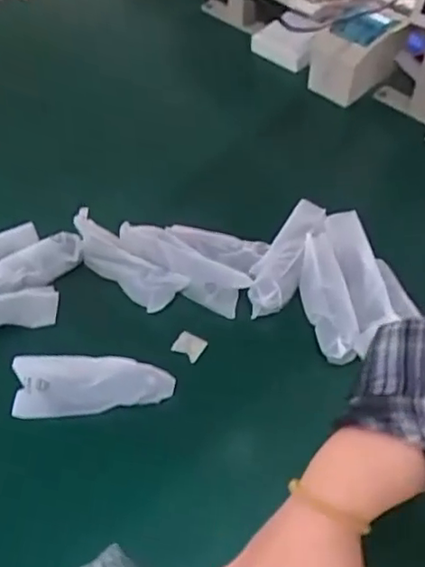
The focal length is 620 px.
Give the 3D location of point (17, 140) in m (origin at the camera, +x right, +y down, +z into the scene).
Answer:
(-0.383, -0.278, 1.240)

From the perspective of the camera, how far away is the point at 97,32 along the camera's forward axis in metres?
1.018

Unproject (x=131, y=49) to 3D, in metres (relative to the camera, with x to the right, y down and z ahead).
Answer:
(-0.129, -0.367, 1.020)

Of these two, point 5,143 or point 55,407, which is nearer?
point 55,407

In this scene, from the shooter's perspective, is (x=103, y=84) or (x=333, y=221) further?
(x=103, y=84)

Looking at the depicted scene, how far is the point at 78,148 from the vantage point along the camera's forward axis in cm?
123.0

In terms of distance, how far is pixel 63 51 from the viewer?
3.457 ft

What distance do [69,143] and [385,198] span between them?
621mm

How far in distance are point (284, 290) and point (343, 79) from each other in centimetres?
37.5

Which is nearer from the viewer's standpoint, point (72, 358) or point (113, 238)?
point (72, 358)

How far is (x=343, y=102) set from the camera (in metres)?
0.915

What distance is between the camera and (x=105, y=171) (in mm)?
1277

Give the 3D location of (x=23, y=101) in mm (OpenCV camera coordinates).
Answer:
(-341, -325, 1147)

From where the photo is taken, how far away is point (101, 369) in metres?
0.574

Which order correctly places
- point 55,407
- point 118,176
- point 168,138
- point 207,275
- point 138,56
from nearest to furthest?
point 55,407
point 207,275
point 138,56
point 168,138
point 118,176

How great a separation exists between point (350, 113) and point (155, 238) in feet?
1.243

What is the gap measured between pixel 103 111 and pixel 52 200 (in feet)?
0.947

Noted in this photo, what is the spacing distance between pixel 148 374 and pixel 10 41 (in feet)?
2.337

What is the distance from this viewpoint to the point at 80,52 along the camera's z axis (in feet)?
3.457

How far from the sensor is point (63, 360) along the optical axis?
57.7 cm

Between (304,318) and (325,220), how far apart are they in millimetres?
113

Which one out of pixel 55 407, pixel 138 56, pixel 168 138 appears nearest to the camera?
pixel 55 407

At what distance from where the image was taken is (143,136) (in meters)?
1.165
